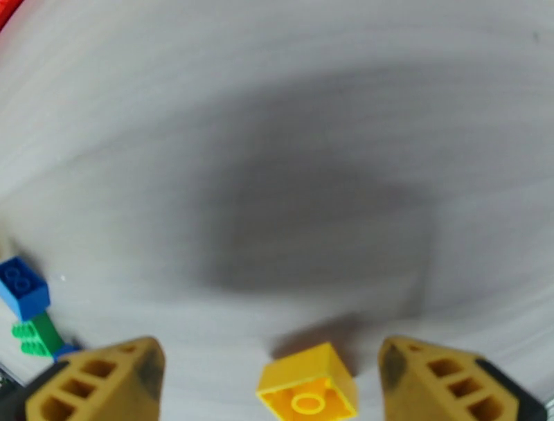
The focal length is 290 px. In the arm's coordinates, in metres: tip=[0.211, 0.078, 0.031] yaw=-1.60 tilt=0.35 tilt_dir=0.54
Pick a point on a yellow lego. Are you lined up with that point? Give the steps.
Yellow lego: pixel (308, 385)
Going straight down, the gripper lands at: (290, 324)
Offset right in the picture ≈ 0.009 m
Offset up in the picture ≈ -0.017 m
Picture right, in the arm's axes = (cos(yaw), sin(yaw)) = (cos(-1.60), sin(-1.60)) = (-0.029, -1.000)
Picture up, in the arm's axes = (-sin(yaw), cos(yaw)) = (1.000, -0.029)
Move = offset right × picture right + offset up × picture up = 0.009 × (-0.029, -1.000) + (-0.017) × (1.000, -0.029) = (-0.017, -0.009) m
New position = tip + move = (0.211, 0.078) + (-0.017, -0.009) = (0.194, 0.069) m
Distance to move = √((-0.017)² + (-0.009)²) = 0.019 m
Lined up (within 0.02 m)? 0.019 < 0.02, so yes
